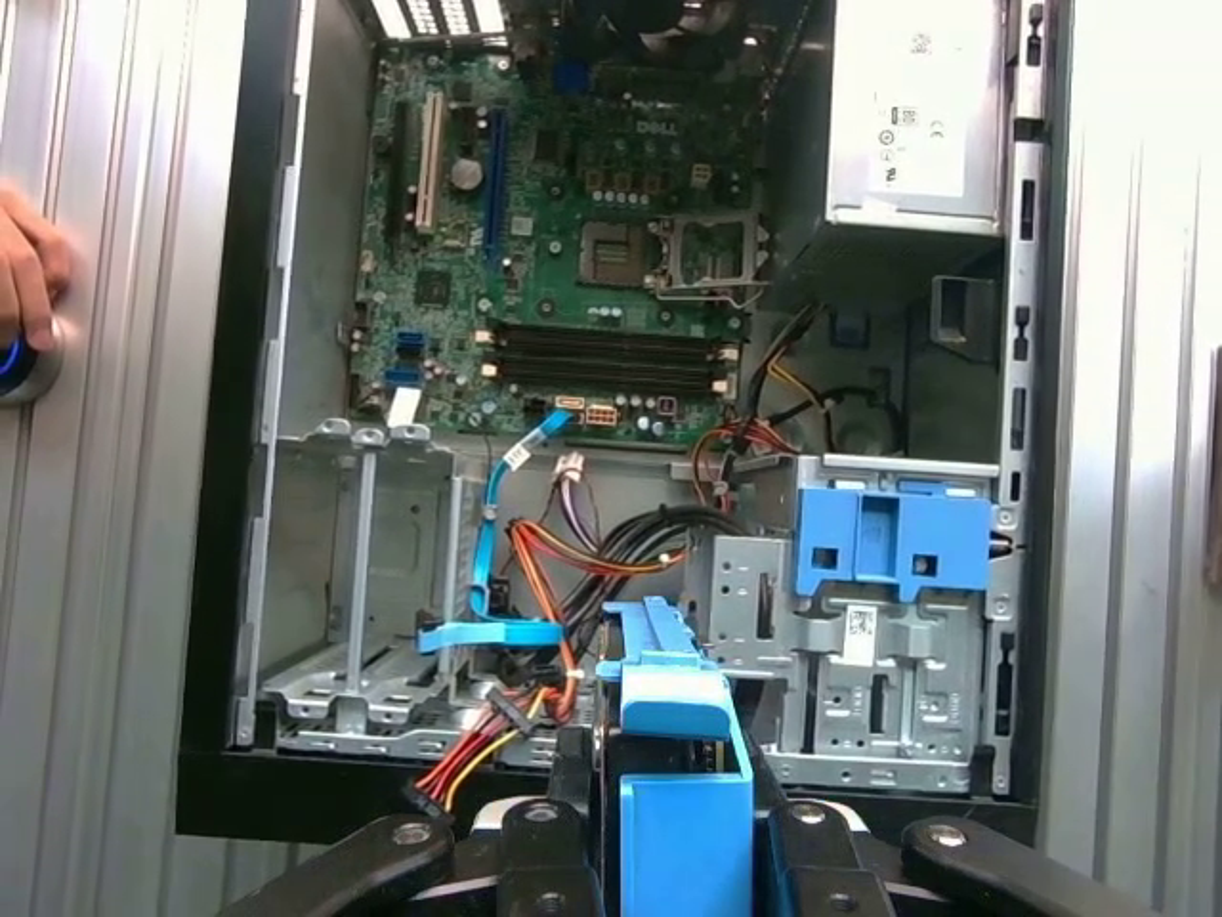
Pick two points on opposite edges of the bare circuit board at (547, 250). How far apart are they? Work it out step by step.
Physical span ~ 24.5 cm
Edge pixels: (364, 229), (756, 276)
Apparent span = sqrt((756 - 364)**2 + (276 - 229)**2) = 395 px
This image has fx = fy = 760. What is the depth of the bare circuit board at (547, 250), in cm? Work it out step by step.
Depth = focal length * physical span / apparent span = 760 * 24.5 / 395 = 47.1 cm
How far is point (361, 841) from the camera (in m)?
0.10
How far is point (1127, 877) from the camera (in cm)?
48.4
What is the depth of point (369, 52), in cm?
46.6
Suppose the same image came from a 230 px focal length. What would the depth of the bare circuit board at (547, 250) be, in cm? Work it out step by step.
Depth = focal length * physical span / apparent span = 230 * 24.5 / 395 = 14.3 cm
